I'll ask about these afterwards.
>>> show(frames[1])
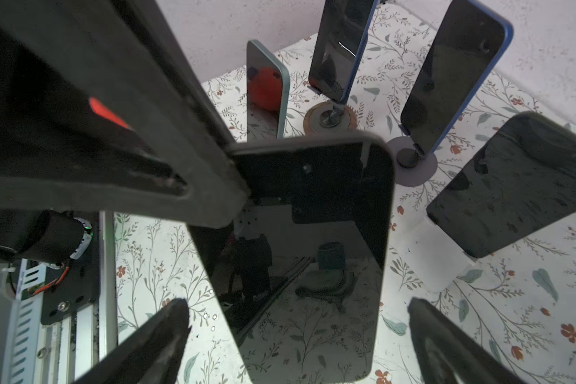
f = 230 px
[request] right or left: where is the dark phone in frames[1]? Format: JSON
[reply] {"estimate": "right"}
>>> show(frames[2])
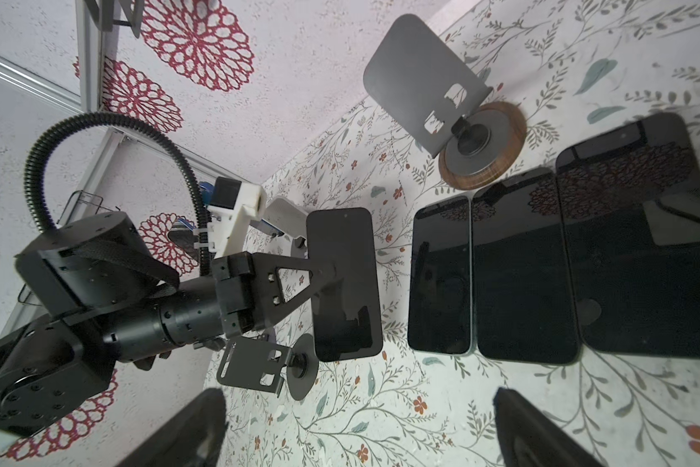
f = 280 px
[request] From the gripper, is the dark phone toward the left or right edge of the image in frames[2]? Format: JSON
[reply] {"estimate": "right"}
